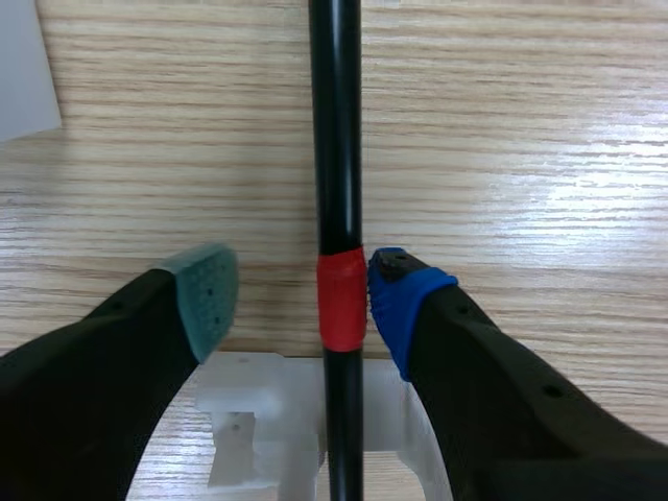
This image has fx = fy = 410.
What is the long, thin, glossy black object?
It is a rod with a red band around it.
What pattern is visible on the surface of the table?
The table surface displays a streaked wood-grain pattern of fine lines.
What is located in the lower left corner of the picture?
A black gripper finger
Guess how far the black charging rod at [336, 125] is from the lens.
Looks like 7.7 cm.
